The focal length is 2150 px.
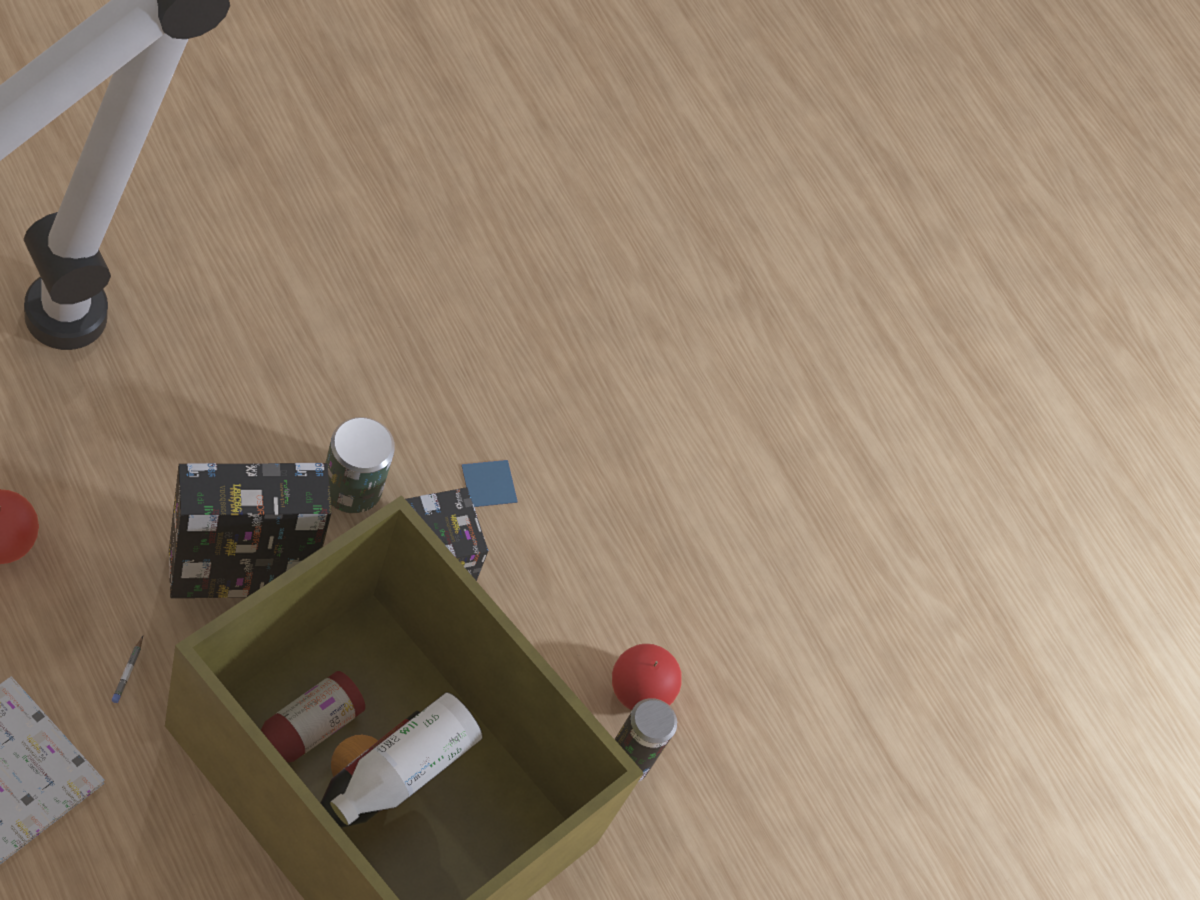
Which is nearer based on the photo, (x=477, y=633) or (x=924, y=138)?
(x=477, y=633)

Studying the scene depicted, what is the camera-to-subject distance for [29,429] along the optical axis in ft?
8.264

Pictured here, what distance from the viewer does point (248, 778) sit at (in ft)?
7.355

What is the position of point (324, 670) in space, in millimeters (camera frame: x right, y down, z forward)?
(-314, 251, 2450)

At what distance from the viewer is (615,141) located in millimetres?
2925

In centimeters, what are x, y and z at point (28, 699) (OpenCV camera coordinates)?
(-62.4, 27.2, 234.8)

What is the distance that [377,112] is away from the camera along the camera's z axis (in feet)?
9.380

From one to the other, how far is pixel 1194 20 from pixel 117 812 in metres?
2.023

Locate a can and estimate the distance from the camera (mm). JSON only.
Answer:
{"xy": [358, 464], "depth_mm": 2467}

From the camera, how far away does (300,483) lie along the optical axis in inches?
91.62

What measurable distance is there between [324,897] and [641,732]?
1.259 ft

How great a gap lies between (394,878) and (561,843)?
240 mm

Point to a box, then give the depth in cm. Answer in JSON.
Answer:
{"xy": [244, 525], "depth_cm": 231.7}

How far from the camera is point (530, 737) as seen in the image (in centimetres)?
238.1

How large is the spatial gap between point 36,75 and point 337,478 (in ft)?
1.984

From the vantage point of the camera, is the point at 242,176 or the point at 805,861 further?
the point at 242,176

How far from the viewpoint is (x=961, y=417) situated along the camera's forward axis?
111.33 inches

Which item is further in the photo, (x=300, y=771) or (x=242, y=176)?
(x=242, y=176)

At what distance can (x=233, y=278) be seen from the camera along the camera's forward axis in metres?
2.682
